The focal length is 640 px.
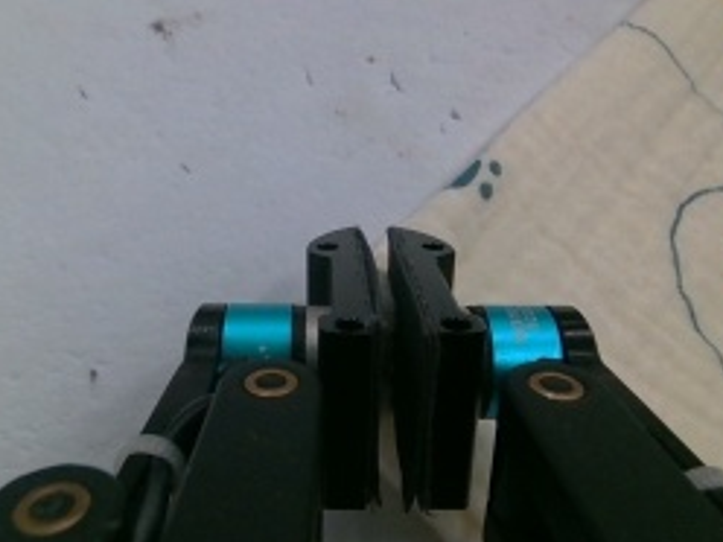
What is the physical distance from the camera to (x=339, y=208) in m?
0.134

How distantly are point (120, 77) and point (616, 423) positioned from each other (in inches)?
4.99

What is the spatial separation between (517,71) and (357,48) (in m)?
0.041

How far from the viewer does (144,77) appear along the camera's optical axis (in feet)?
0.469

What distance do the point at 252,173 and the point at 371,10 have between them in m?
0.063

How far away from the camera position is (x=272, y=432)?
0.205ft

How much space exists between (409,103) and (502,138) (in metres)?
0.023

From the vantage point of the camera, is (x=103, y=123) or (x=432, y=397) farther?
(x=103, y=123)

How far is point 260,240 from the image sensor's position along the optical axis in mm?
127

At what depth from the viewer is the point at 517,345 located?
0.081 meters

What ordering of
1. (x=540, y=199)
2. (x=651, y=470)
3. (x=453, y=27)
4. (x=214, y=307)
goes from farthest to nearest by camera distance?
(x=453, y=27) > (x=540, y=199) > (x=214, y=307) > (x=651, y=470)

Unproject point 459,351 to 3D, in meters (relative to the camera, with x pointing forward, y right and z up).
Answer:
(0.076, 0.011, -0.009)

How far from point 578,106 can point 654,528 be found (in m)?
0.121

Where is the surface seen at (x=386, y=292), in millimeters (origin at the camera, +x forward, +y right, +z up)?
(98, 4, -3)

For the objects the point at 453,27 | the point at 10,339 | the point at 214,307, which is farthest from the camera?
the point at 453,27

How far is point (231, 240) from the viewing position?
0.126 metres

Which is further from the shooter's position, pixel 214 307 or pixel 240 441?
pixel 214 307

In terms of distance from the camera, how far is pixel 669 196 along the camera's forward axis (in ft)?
0.451

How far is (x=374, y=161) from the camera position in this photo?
0.462 ft

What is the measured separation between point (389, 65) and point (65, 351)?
0.100 metres

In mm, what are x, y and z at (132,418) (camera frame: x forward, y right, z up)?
(106, -39, -25)

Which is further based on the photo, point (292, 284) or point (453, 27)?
point (453, 27)

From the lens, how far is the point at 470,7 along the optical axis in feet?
0.562
